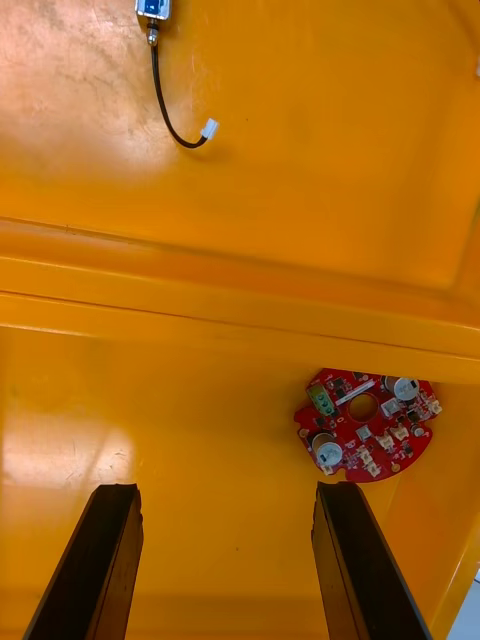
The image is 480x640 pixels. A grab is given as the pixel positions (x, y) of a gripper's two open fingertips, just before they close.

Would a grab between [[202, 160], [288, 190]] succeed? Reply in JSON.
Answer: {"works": false, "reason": "finger_hits_object"}

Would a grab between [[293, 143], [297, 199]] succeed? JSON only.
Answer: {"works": false, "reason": "misses"}

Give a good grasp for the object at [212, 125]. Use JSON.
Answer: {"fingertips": [[195, 108], [201, 167]]}

